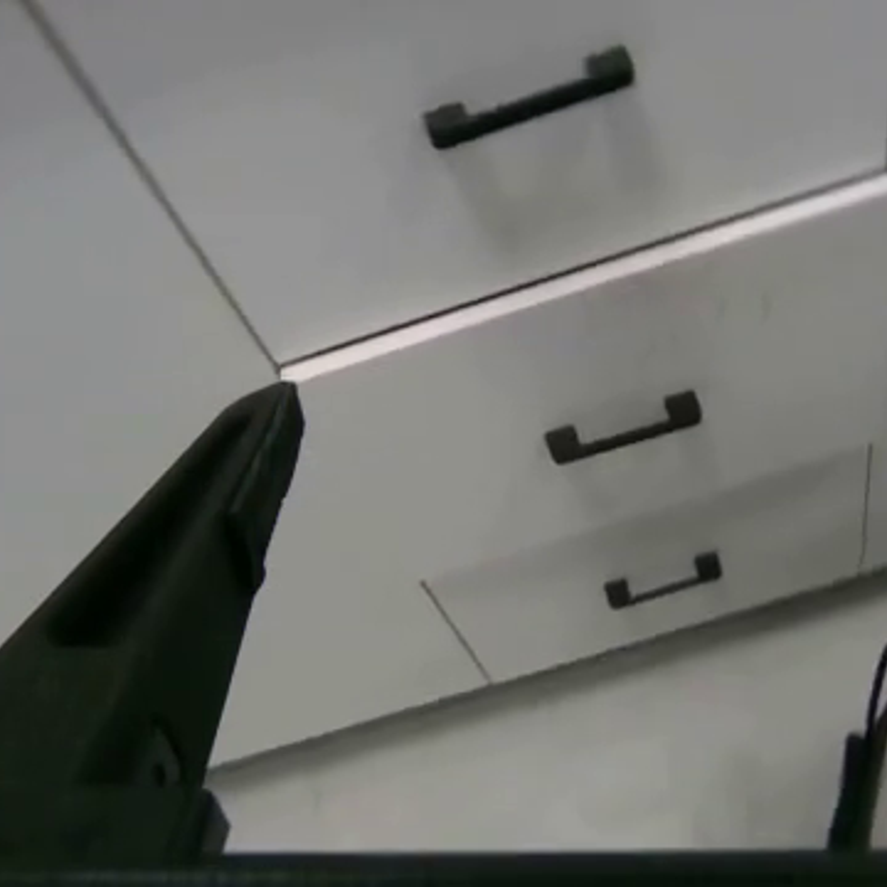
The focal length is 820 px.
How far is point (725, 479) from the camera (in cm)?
60.4
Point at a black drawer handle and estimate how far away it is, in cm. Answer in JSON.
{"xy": [454, 126], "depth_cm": 38.2}
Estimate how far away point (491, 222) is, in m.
0.439
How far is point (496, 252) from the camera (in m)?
0.452
